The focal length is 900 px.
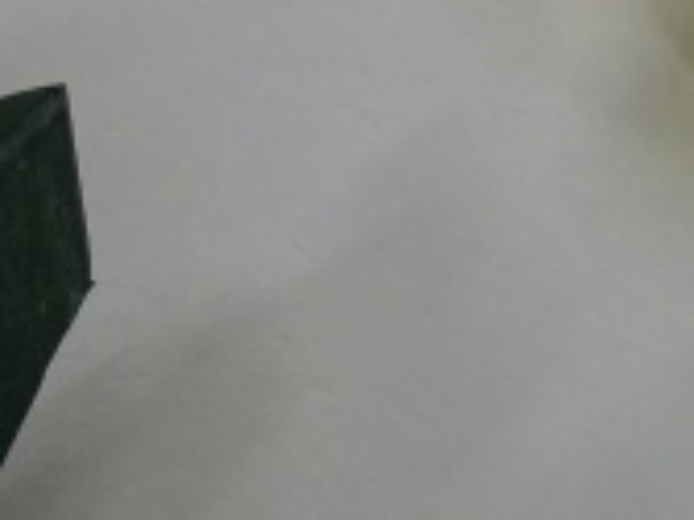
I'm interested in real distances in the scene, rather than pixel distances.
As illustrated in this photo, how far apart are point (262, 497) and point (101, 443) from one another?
24 mm

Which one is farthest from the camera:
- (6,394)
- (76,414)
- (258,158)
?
(258,158)

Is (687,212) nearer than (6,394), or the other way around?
(6,394)

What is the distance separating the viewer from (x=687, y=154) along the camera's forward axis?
0.627 ft

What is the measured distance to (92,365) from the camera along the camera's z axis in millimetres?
132

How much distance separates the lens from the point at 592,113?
0.620 ft

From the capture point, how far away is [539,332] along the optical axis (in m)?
0.16

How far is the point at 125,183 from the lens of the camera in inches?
5.82

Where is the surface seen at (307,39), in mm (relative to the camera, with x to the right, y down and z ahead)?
(-8, -44, 176)

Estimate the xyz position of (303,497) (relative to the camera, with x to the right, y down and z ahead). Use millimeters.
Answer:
(-6, 34, 131)

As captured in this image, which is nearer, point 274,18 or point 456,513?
point 456,513

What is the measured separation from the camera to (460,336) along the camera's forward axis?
0.15 metres

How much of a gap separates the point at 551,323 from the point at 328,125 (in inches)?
2.13

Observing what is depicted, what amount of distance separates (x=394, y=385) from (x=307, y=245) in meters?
0.03

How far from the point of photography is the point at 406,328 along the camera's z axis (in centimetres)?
15.0

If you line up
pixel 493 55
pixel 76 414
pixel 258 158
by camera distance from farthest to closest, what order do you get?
pixel 493 55 → pixel 258 158 → pixel 76 414

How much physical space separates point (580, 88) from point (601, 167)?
0.02 m

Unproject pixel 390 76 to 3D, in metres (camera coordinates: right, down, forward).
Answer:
(0.009, -0.037, 0.177)

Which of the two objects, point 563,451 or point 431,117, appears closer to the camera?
point 563,451

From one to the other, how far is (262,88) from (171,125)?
0.065ft

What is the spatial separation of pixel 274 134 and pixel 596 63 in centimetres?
8.0

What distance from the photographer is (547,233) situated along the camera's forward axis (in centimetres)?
16.9

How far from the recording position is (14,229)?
8.4cm
